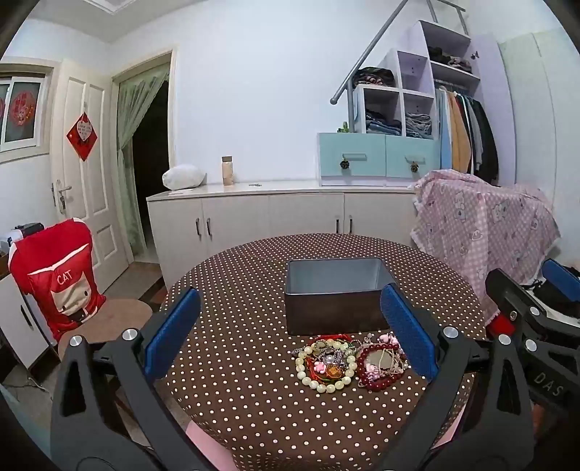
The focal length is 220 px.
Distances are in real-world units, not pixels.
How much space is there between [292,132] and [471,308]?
1.441 meters

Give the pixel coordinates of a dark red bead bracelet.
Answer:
[378,383]

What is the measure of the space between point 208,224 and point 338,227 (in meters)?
0.688

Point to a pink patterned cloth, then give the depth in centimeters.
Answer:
(482,224), 61.2 centimeters

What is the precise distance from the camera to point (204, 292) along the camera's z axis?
0.357 metres

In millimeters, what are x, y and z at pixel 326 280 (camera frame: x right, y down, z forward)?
(54, 88, 338)

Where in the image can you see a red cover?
(54, 275)

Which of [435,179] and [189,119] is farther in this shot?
[189,119]

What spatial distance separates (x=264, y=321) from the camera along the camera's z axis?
293 mm

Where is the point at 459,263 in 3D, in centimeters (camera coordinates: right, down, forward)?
(71.5, 16.8, 75.0)

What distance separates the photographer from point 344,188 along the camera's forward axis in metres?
1.083

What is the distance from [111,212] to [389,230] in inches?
91.34

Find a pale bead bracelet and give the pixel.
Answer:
[319, 380]

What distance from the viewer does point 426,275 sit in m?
0.373

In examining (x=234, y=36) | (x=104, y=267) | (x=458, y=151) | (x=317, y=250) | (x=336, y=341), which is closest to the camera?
(x=336, y=341)

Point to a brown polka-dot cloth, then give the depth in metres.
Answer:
(235,290), 0.372 metres

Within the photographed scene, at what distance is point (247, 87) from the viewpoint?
4.471 ft

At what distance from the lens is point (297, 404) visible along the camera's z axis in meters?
0.164

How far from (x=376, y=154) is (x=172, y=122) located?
1500 millimetres

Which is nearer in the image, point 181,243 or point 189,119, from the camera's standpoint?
point 181,243

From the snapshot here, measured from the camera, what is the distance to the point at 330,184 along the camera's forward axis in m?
1.180

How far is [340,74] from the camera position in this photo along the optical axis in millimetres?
1293

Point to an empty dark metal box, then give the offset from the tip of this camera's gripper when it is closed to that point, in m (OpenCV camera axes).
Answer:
(335, 295), offset (0.050, 0.046, 0.112)
